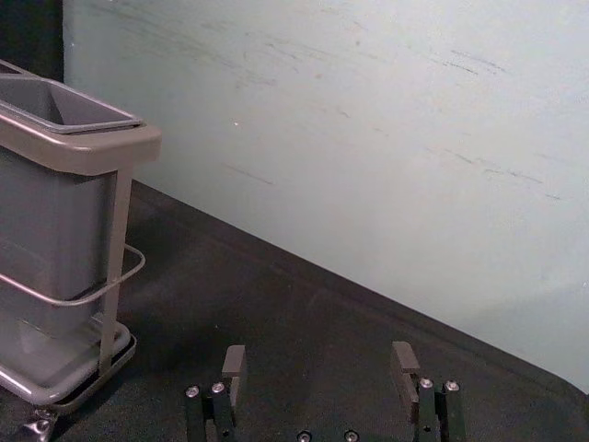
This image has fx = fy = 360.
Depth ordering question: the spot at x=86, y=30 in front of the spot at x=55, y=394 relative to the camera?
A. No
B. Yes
A
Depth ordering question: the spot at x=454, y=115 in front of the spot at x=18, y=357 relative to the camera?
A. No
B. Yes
A
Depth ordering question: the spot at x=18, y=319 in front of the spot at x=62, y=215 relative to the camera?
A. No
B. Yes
A
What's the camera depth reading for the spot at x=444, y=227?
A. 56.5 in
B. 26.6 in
B
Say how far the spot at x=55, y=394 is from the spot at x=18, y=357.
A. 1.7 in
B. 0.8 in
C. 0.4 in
A
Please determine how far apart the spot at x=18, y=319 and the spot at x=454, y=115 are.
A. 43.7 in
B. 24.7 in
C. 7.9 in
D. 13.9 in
B
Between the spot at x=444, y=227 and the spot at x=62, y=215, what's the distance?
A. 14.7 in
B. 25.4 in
B
